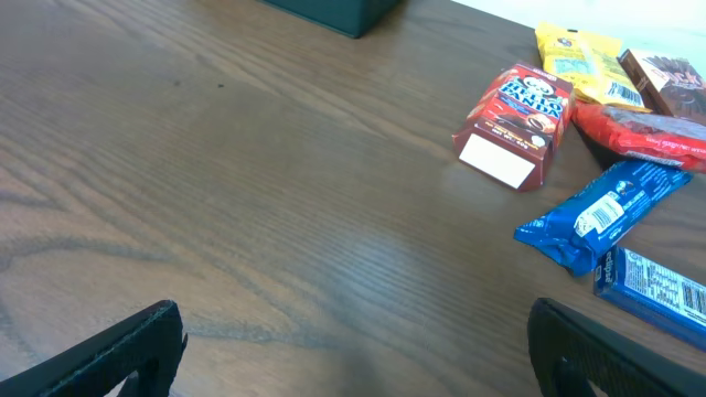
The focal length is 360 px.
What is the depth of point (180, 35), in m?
0.363
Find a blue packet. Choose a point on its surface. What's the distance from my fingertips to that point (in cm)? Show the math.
Where the fingertips would meet: pixel (349, 328), depth ≈ 9.5 cm
Blue packet: pixel (581, 227), depth ≈ 23.9 cm
Forward = object depth − fingertip depth = 23.9 − 9.5 = 14.4 cm
Right of the fingertips ≈ 15.7 cm
Down from the fingertips ≈ -1.4 cm
Total distance = √(forward² + right² + down²) = √(14.4² + 15.7² + (-1.4)²) = 21.3 cm
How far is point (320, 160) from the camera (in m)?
0.287
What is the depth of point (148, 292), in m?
0.203
